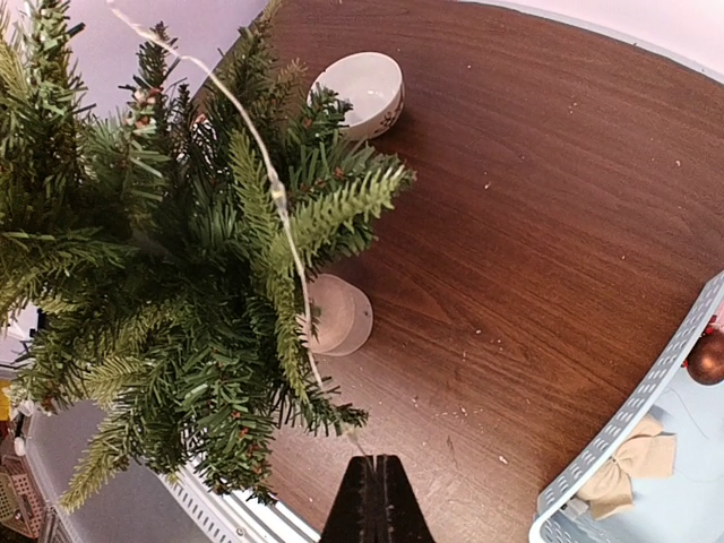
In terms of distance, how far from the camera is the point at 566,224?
0.344 meters

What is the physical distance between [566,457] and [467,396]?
112 mm

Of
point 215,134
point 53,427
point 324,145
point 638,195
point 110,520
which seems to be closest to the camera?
point 324,145

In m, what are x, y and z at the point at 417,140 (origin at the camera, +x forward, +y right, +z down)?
(0.430, 0.059, -0.149)

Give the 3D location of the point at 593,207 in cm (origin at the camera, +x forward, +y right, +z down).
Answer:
(33.8, 22.7, -6.1)

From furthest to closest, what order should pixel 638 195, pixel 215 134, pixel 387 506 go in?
pixel 638 195 → pixel 215 134 → pixel 387 506

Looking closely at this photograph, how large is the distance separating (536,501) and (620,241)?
26.0 cm

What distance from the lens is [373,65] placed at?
1.373 feet

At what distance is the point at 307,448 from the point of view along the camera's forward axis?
0.377 m

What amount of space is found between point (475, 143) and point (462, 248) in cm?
12.5

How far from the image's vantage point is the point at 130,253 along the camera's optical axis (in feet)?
0.497

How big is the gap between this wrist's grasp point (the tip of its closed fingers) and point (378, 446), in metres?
0.286

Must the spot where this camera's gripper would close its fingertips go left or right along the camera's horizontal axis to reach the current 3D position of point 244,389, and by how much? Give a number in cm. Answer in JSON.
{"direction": "left", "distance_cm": 5.2}

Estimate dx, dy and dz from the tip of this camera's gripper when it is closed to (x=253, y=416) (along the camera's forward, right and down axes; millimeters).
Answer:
(47, -46, 4)

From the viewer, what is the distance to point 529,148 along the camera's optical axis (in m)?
0.378

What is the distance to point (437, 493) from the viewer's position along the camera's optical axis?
318 millimetres

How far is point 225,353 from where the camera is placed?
0.157 metres

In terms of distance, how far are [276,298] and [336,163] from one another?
0.069m

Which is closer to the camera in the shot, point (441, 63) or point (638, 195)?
point (638, 195)

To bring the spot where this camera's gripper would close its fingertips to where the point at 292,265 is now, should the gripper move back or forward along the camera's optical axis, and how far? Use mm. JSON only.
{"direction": "forward", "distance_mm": 63}

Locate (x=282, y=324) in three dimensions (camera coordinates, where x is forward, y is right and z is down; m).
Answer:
(0.160, -0.036, 0.024)

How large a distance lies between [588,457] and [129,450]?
12.65 inches

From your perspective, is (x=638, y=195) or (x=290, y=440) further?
(x=290, y=440)

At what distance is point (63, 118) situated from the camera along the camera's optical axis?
9.1cm

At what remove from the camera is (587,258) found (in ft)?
1.076

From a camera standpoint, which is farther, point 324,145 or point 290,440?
point 290,440

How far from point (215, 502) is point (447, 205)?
1.488 ft
